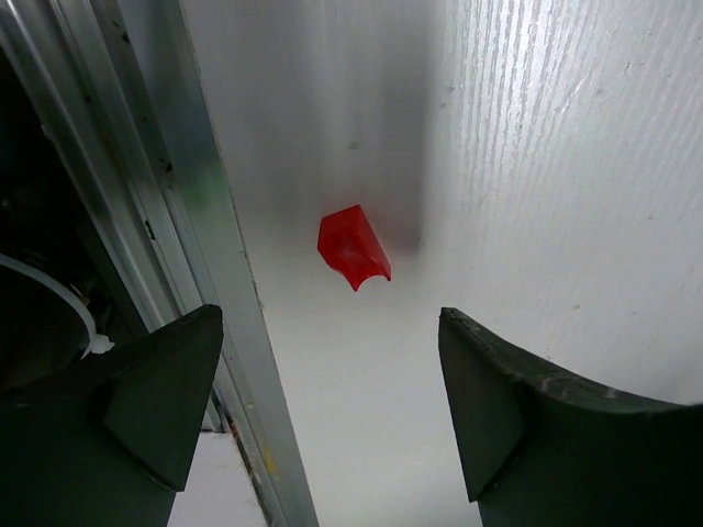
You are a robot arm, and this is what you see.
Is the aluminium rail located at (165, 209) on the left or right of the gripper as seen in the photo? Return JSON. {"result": "left"}
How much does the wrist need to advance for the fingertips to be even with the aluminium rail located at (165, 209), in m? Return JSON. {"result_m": 0.044}
